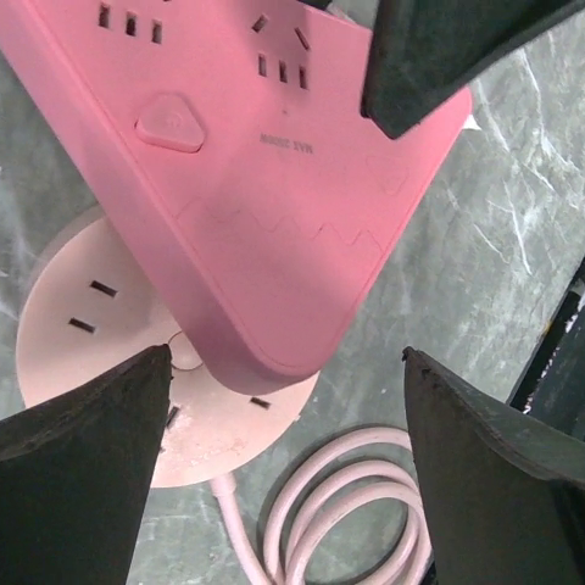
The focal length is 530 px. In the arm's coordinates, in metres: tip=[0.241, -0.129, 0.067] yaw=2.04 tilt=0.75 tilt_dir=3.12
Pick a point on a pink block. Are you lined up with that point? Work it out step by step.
Pink block: pixel (256, 188)
Where the gripper would land if lowered straight down: (285, 357)
Offset right in the picture ≈ -0.009 m
Offset up in the picture ≈ 0.047 m
Picture right, in the arm's axes = (cos(yaw), sin(yaw)) = (cos(2.04), sin(2.04)) = (-0.452, 0.892)
Picture up, in the arm's axes = (-sin(yaw), cos(yaw)) = (-0.892, -0.452)
Move = offset right × picture right + offset up × picture up = -0.009 × (-0.452, 0.892) + 0.047 × (-0.892, -0.452) = (-0.038, -0.029) m
Target = tip + move = (0.241, -0.129) + (-0.038, -0.029) = (0.203, -0.158) m
Length of the move = √((-0.038)² + (-0.029)²) = 0.048 m
Lined up (within 0.02 m)? 0.048 ≥ 0.02, so no
